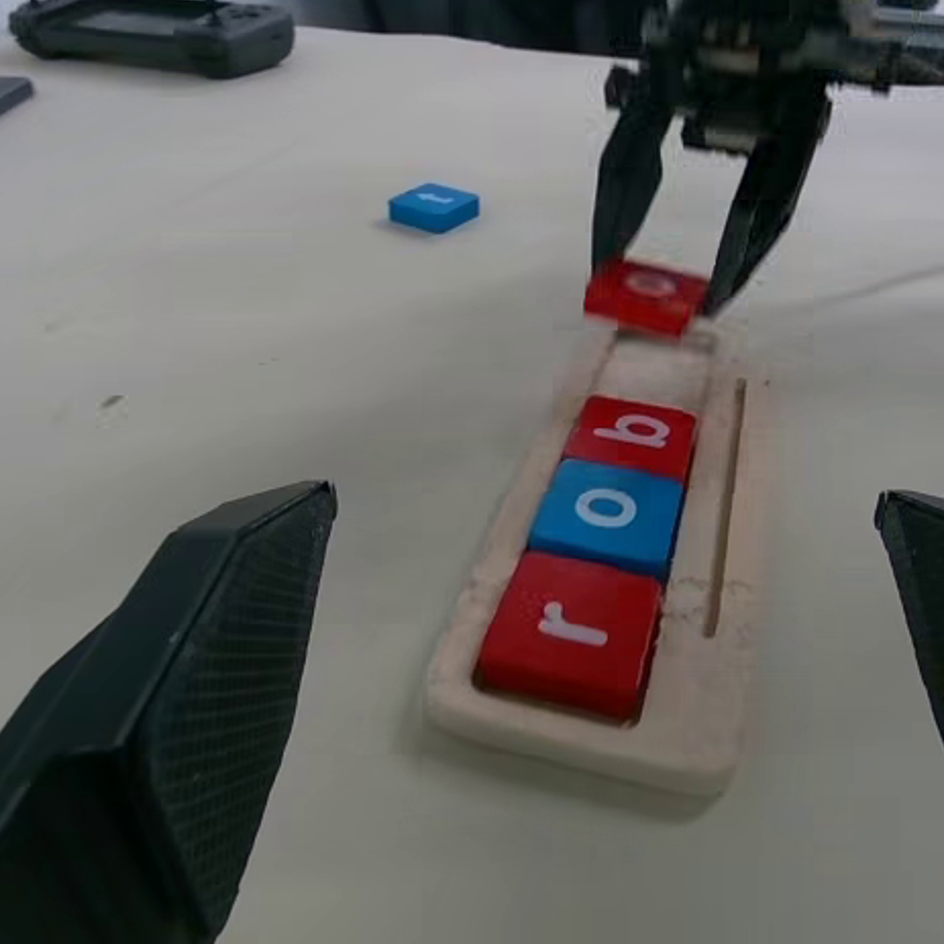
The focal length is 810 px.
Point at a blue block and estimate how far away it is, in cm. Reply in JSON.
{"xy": [433, 204], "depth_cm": 35.4}
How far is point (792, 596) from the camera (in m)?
0.182
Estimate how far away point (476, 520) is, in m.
0.200
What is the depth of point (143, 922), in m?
0.062
